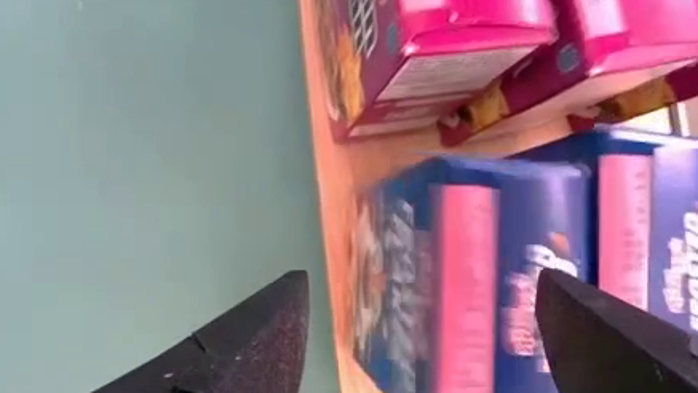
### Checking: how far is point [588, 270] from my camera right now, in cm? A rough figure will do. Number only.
14

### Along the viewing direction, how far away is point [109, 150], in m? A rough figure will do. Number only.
0.28

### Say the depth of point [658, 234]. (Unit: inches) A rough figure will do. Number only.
5

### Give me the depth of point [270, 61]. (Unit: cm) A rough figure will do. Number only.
29

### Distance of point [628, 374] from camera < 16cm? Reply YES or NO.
YES

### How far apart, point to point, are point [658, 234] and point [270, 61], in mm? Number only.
220

